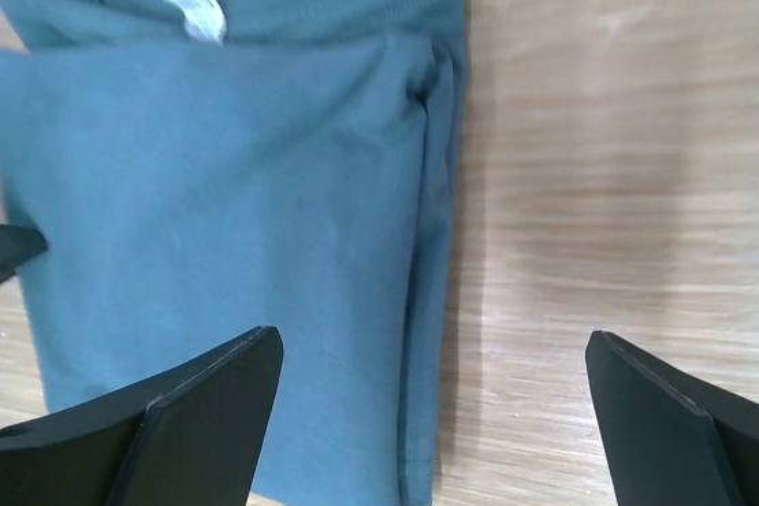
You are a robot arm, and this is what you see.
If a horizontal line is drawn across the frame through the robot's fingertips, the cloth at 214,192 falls above it.
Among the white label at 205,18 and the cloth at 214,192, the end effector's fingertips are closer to the cloth.
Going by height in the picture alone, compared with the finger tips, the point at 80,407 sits lower.
